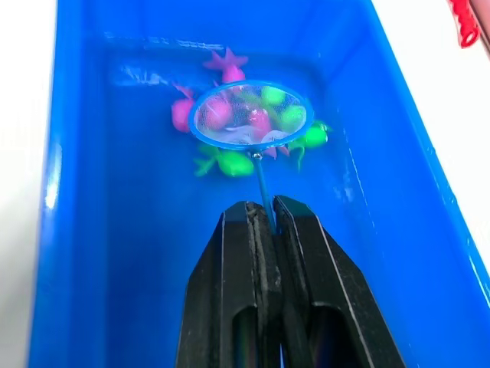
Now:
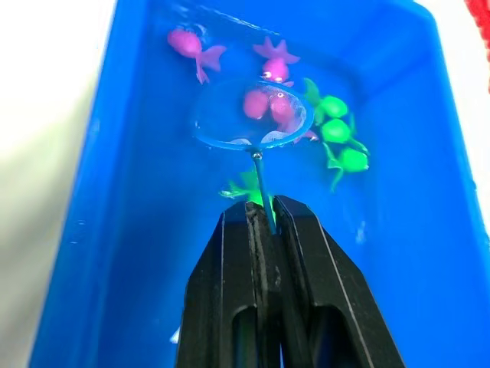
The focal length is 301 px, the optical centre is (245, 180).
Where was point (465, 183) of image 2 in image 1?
[425, 152]
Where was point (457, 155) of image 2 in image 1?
[415, 124]
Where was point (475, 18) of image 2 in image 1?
out of view
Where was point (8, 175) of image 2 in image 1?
[8, 235]
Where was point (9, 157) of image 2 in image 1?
[6, 219]
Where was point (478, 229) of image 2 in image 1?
[448, 191]
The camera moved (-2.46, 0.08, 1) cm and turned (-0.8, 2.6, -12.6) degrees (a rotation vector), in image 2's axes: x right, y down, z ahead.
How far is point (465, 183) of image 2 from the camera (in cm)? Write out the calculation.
In image 1: (425, 152)
Lens distortion: small
With the camera's turn undone = (425, 152) rotated by (0.8, -2.6, 12.6) degrees = (409, 186)
Disparity in x = 409 - 465 = -56 px
Pixels from centre = 409 - 245 = 164 px
Depth = (focal length * move right - pixels from centre * move ahead) / disparity = (301 * (-2.46) - 164 * 1) / (-56) = (-740.46 - 164) / (-56) = -904.46 / (-56) = 16.2 cm
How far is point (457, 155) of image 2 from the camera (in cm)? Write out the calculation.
In image 1: (415, 124)
Lens distortion: small
With the camera's turn undone = (415, 124) rotated by (0.8, -2.6, 12.6) degrees = (406, 157)
Disparity in x = 406 - 457 = -51 px
Pixels from centre = 406 - 245 = 161 px
Depth = (focal length * move right - pixels from centre * move ahead) / disparity = (301 * (-2.46) - 161 * 1) / (-51) = (-740.46 - 161) / (-51) = -901.46 / (-51) = 17.7 cm
